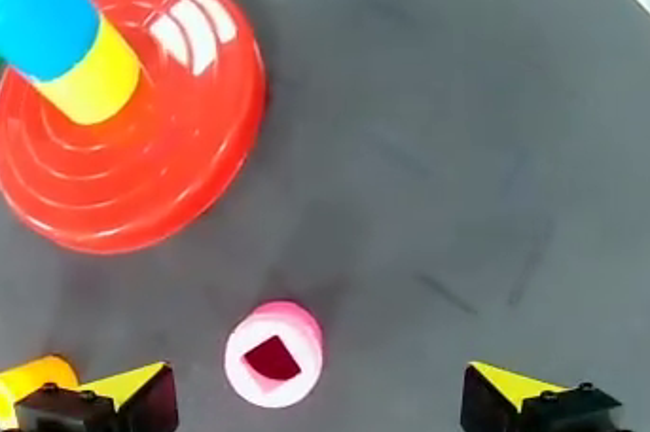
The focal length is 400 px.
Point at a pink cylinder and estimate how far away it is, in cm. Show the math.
Position in the image: (273, 347)
Opposite edges: (226, 355), (323, 355)
Size in pixels = 323 − 226 = 97 px
Real size ≈ 3.4 cm
Distance = focal length × real size ÷ size in pixels = 400 × 3.4 ÷ 97 = 14.0 cm
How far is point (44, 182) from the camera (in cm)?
16.6
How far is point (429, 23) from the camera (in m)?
0.217
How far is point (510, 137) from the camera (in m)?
0.210
